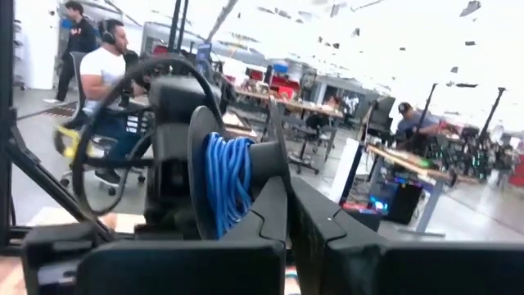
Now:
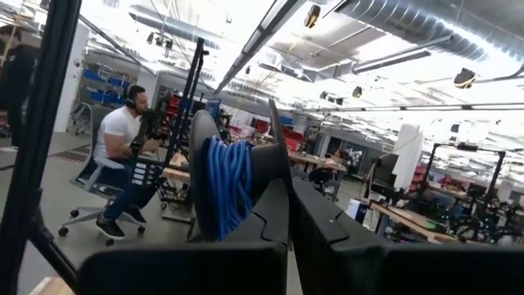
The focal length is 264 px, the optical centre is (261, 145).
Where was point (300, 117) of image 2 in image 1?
[296, 65]
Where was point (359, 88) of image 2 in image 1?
[357, 30]
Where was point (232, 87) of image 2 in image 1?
[224, 35]
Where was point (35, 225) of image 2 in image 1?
[16, 147]
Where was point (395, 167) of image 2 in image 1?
[391, 110]
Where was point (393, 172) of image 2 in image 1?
[389, 115]
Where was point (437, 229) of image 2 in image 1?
[431, 166]
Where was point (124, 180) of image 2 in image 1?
[118, 130]
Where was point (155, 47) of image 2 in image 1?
out of view
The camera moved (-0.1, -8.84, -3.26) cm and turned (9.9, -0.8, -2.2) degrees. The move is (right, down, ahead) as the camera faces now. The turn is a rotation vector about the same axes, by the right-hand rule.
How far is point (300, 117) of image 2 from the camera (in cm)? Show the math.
Match in image 1: (296, 65)
Lens distortion: small
Corrected for the turn = (296, 65) rotated by (-9.9, 0.8, 2.2) degrees = (301, 114)
Disparity in y = 114 − 117 = -3 px, too small to triangulate
Estimated depth ≈ 553.1 cm
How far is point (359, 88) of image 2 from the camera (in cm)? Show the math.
Match in image 1: (357, 30)
Lens distortion: small
Corrected for the turn = (357, 30) rotated by (-9.9, 0.8, 2.2) degrees = (359, 84)
Disparity in y = 84 − 88 = -4 px, too small to triangulate
Estimated depth ≈ 511.2 cm
